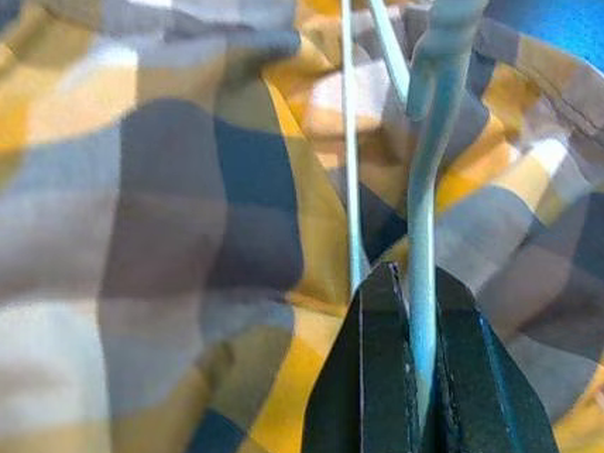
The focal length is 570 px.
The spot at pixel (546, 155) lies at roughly 17.8 centimeters from the camera.
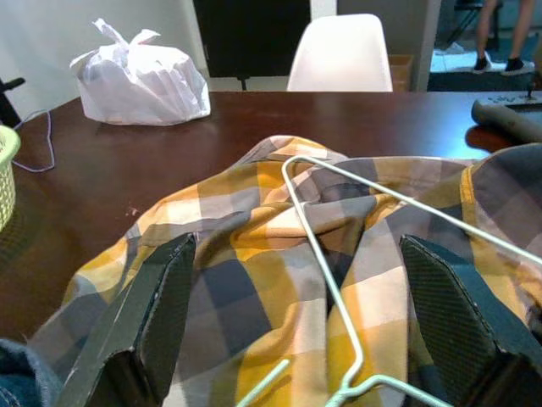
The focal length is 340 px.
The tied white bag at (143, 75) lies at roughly 60.6 centimeters from the camera.
